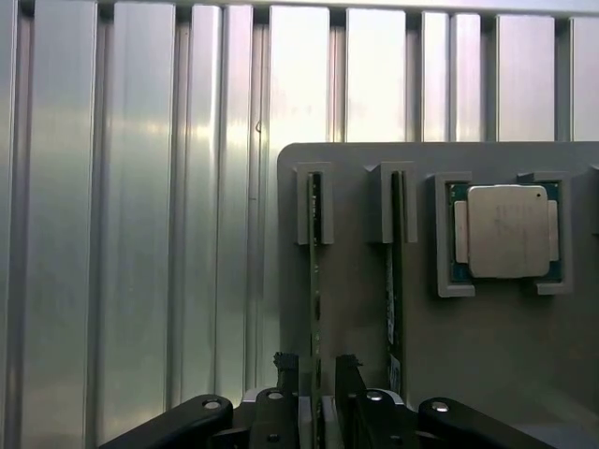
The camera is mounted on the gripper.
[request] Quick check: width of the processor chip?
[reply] about 5.0 centimeters
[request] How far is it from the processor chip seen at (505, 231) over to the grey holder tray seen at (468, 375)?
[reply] about 7.3 centimeters
